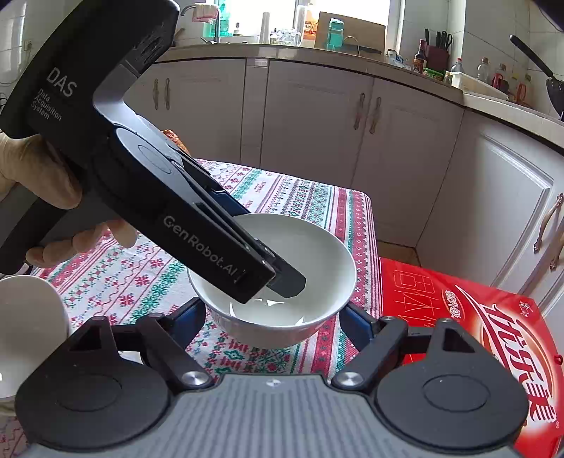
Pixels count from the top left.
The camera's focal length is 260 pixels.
Comparing pixel x=212, y=156 and pixel x=452, y=119, the more distant object is pixel x=212, y=156.
The Euclidean distance from pixel x=127, y=143 to pixel x=445, y=218 measures 105 cm.
The depth of pixel x=164, y=221 is 8 cm.
In terms of distance to the camera, between pixel x=127, y=143 and pixel x=445, y=218 the larger belongs to pixel x=445, y=218.
Pixel x=353, y=212 has a depth from the camera of 39 cm.
The range from the camera to pixel x=486, y=215 is 57 cm.
